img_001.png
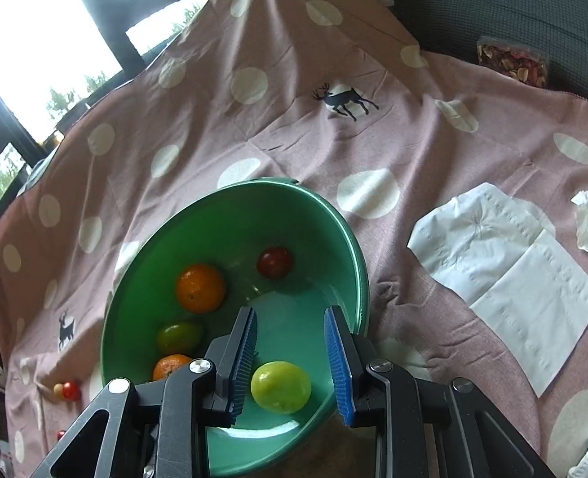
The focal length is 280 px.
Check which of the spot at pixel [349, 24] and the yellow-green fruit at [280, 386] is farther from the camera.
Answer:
spot at pixel [349, 24]
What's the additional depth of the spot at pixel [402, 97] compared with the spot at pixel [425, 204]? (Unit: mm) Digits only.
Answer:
124
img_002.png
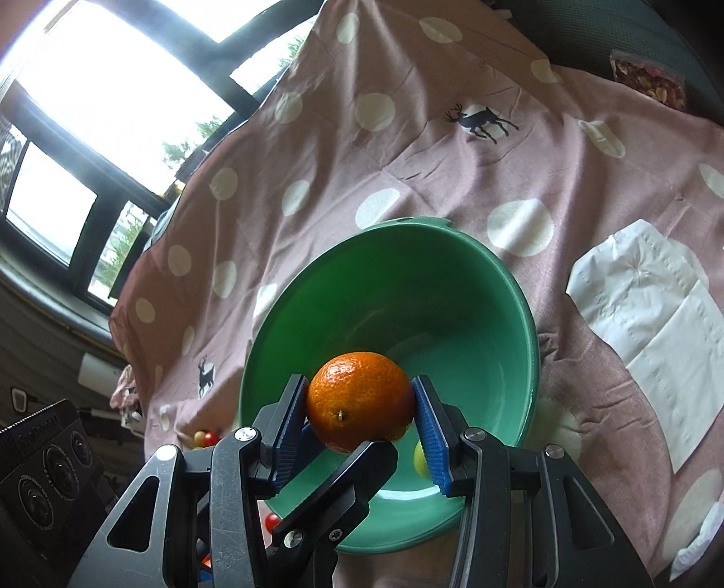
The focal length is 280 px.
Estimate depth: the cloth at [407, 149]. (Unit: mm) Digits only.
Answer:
348
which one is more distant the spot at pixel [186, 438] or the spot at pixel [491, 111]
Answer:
spot at pixel [186, 438]
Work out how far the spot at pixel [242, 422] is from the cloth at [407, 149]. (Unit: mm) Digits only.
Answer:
386
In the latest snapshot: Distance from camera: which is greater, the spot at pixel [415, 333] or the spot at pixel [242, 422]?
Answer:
spot at pixel [415, 333]
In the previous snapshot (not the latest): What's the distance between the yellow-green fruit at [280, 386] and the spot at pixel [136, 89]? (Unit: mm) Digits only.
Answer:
594
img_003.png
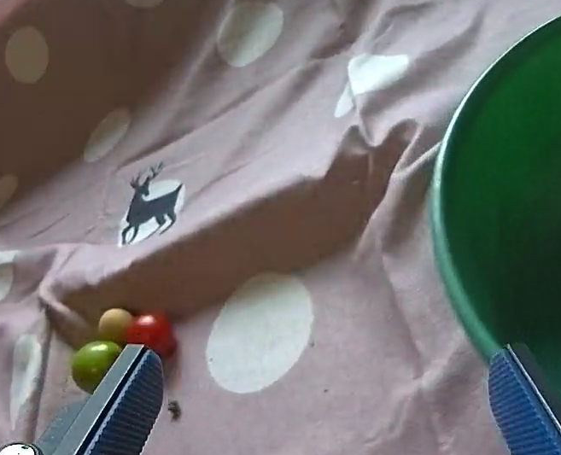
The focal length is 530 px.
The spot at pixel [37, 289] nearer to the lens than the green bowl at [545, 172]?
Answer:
no
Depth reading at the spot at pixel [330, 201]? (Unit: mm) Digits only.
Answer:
281
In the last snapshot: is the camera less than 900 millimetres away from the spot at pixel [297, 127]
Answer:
yes
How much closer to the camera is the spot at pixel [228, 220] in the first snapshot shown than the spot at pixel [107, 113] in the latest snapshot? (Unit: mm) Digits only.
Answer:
338
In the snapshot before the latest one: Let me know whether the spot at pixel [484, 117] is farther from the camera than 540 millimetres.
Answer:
no
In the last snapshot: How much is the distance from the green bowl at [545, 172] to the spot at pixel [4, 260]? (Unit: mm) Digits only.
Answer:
470
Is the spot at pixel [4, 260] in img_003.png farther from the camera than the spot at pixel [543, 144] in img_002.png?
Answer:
yes
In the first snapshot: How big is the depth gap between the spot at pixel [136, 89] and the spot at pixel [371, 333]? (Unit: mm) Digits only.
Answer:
276
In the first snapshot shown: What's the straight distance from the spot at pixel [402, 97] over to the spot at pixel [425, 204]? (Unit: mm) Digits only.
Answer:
223
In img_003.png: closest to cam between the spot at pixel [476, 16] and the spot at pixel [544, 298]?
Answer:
spot at pixel [544, 298]
